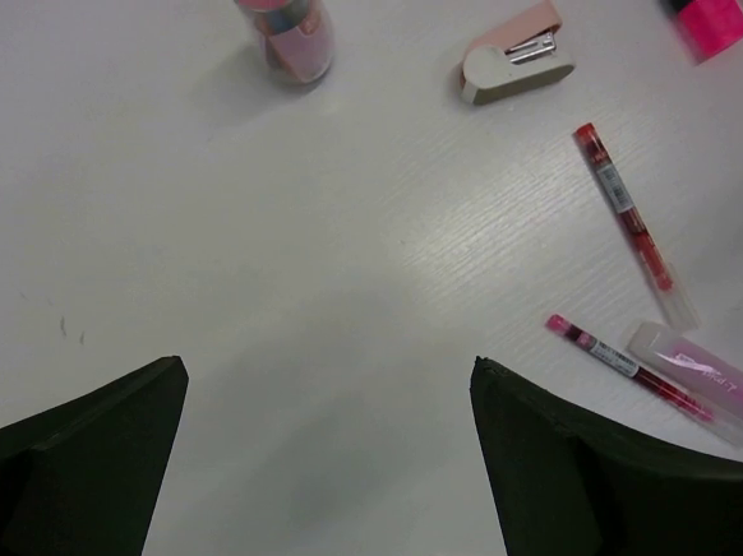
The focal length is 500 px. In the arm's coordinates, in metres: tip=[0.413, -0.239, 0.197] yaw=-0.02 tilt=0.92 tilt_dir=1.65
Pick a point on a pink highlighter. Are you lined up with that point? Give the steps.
Pink highlighter: pixel (716, 383)
Going straight down, the gripper lands at: (369, 345)
Offset right in the image ≈ 0.207 m
Offset up in the image ≈ -0.023 m
Image right, in the arm's axes = (cos(yaw), sin(yaw)) = (cos(-0.02), sin(-0.02)) = (1.000, -0.020)
Image up, in the arm's axes = (-sin(yaw), cos(yaw)) = (0.020, 1.000)
Move = offset right × image right + offset up × image up = 0.207 × (1.000, -0.020) + (-0.023) × (0.020, 1.000) = (0.207, -0.027) m
New position = tip + move = (0.413, -0.239) + (0.207, -0.027) = (0.620, -0.266) m
Length of the move = √(0.207² + (-0.027)²) = 0.209 m
Lined up (within 0.02 m)? 0.209 ≥ 0.02, so no
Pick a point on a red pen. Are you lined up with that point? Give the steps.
Red pen: pixel (682, 319)
Going straight down, the gripper lands at: (369, 345)
Offset right in the image ≈ 0.194 m
Offset up in the image ≈ 0.015 m
Image right, in the arm's axes = (cos(yaw), sin(yaw)) = (cos(-0.02), sin(-0.02)) = (1.000, -0.020)
Image up, in the arm's axes = (-sin(yaw), cos(yaw)) = (0.020, 1.000)
Move = offset right × image right + offset up × image up = 0.194 × (1.000, -0.020) + 0.015 × (0.020, 1.000) = (0.194, 0.011) m
New position = tip + move = (0.413, -0.239) + (0.194, 0.011) = (0.607, -0.228) m
Length of the move = √(0.194² + 0.011²) = 0.194 m
Lined up (within 0.02 m)? 0.194 ≥ 0.02, so no
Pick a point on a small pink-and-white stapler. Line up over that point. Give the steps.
Small pink-and-white stapler: pixel (512, 60)
Going straight down, the gripper lands at: (369, 345)
Offset right in the image ≈ 0.090 m
Offset up in the image ≈ 0.170 m
Image right, in the arm's axes = (cos(yaw), sin(yaw)) = (cos(-0.02), sin(-0.02)) = (1.000, -0.020)
Image up, in the arm's axes = (-sin(yaw), cos(yaw)) = (0.020, 1.000)
Move = offset right × image right + offset up × image up = 0.090 × (1.000, -0.020) + 0.170 × (0.020, 1.000) = (0.093, 0.168) m
New position = tip + move = (0.413, -0.239) + (0.093, 0.168) = (0.506, -0.071) m
Length of the move = √(0.093² + 0.168²) = 0.192 m
Already lined up (within 0.02 m)? 0.192 ≥ 0.02, so no
